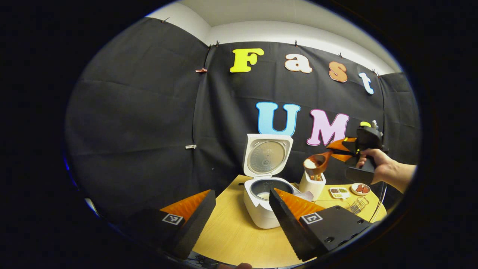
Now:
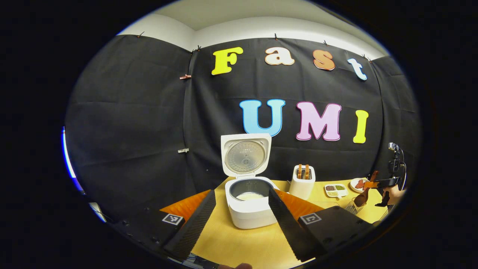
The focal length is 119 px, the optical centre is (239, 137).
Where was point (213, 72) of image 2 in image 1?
[231, 69]
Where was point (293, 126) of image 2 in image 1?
[304, 131]
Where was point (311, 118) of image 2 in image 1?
[322, 125]
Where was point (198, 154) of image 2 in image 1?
[205, 151]
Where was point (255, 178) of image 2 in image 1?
[273, 179]
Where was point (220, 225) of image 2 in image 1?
[240, 226]
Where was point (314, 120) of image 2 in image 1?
[324, 128]
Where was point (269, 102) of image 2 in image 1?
[285, 106]
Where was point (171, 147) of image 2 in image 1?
[179, 142]
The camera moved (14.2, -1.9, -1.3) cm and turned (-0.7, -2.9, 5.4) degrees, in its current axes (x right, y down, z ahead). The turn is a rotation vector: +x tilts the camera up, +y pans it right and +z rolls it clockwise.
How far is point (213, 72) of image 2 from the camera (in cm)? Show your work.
Match in image 1: (231, 69)
Lens distortion: too large to triangulate
Estimated depth ≈ 88.7 cm
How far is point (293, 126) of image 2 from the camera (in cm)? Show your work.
Match in image 1: (304, 131)
Lens distortion: too large to triangulate
Estimated depth ≈ 77.5 cm
